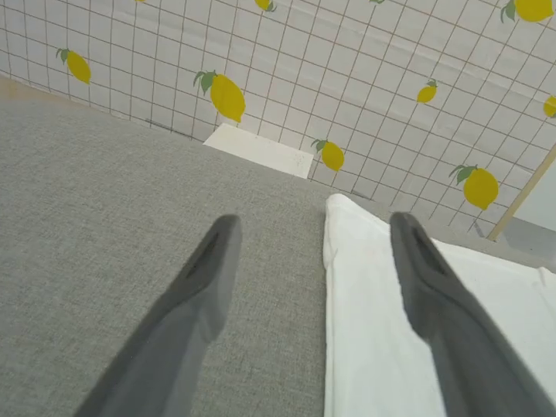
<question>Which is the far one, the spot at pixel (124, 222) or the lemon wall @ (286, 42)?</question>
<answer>the lemon wall @ (286, 42)</answer>
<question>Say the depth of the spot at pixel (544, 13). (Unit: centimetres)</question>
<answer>60.2 cm</answer>
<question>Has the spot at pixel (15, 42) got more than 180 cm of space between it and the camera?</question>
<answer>no</answer>
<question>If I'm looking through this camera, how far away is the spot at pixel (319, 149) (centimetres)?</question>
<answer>82.9 cm</answer>
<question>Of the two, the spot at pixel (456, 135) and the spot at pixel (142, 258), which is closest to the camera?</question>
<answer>the spot at pixel (142, 258)</answer>
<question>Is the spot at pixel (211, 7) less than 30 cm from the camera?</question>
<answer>no</answer>
